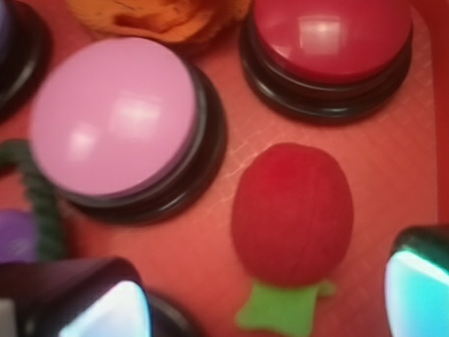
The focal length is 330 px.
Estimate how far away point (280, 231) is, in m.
0.109
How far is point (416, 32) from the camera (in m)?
0.176
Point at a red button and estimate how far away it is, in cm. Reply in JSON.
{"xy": [333, 14], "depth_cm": 13.5}
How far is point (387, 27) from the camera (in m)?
0.135
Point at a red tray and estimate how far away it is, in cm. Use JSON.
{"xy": [415, 163], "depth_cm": 15.8}
